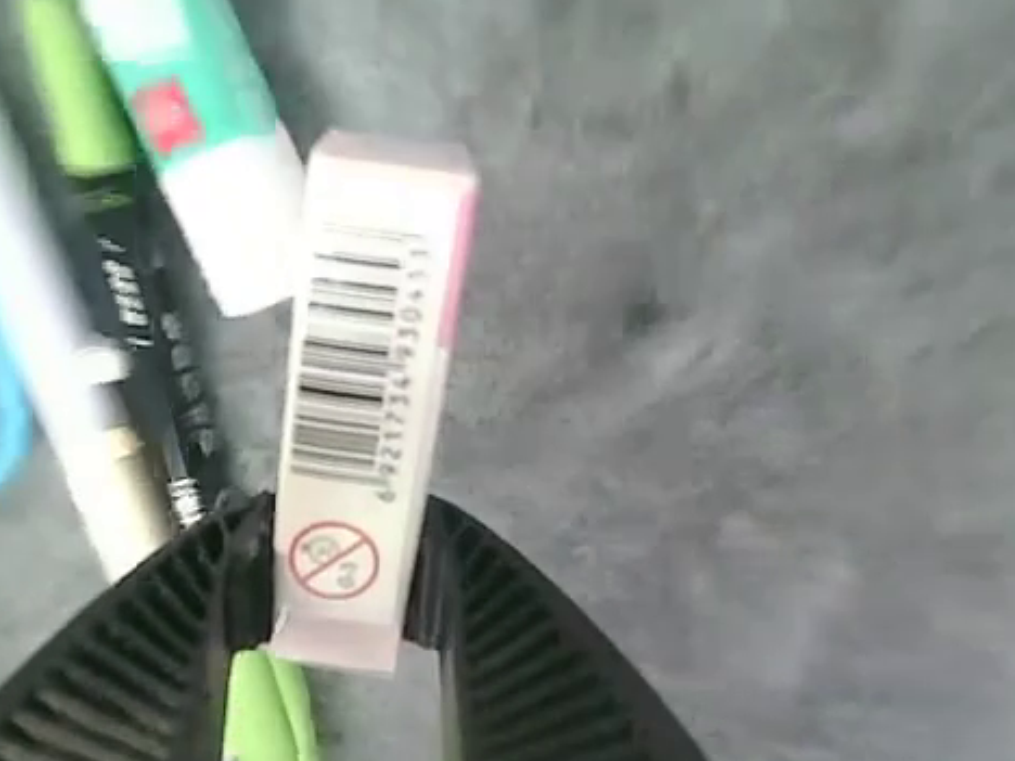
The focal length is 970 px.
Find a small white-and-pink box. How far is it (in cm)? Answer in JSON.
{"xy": [367, 395], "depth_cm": 10.5}
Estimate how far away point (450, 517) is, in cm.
12.4
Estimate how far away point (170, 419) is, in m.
0.161
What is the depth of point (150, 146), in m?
0.139
